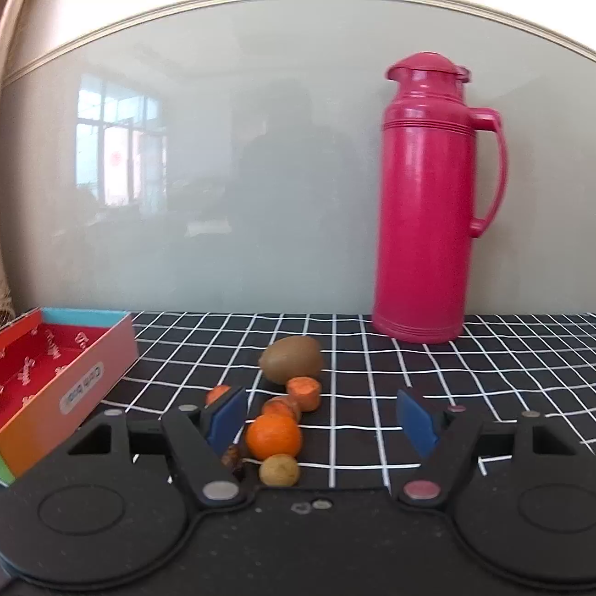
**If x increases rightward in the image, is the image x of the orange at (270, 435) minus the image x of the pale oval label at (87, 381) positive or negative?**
positive

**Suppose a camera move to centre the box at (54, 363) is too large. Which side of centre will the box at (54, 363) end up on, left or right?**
right

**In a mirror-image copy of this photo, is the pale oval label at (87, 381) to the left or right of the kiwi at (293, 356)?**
right

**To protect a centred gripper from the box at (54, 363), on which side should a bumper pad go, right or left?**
left

